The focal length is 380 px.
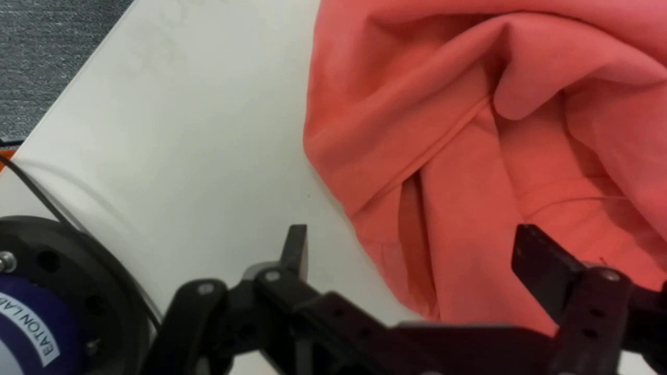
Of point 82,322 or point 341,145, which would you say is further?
point 82,322

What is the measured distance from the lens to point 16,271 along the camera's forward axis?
24.4 centimetres

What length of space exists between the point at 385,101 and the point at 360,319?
125mm

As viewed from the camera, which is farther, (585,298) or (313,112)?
(313,112)

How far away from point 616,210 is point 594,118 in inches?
2.71

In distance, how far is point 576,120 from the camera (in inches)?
8.07

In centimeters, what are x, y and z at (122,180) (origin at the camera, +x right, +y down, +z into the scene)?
(-13.9, -0.5, 25.0)

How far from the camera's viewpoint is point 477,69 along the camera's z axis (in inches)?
7.37

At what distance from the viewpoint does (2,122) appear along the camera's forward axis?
103.2cm

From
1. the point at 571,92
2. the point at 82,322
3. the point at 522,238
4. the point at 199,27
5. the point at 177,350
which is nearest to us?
the point at 177,350

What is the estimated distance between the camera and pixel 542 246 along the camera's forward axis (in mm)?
137

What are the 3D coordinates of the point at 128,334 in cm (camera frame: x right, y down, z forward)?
(-13.6, 9.7, 25.3)

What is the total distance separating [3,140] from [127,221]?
3.626ft

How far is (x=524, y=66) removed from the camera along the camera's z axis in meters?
0.169

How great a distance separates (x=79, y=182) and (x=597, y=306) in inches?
11.15

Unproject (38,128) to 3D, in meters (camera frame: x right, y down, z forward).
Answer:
(-0.191, -0.039, 0.247)

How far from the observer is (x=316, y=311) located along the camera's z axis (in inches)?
3.62

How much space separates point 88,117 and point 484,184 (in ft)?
0.806

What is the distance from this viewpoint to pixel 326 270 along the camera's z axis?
25.4 centimetres

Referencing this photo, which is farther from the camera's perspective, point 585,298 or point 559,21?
point 559,21

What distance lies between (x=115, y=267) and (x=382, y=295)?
17.7 centimetres

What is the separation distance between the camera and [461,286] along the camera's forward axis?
0.238 m

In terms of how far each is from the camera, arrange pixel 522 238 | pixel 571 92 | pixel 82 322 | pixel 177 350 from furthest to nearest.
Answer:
pixel 82 322
pixel 571 92
pixel 522 238
pixel 177 350
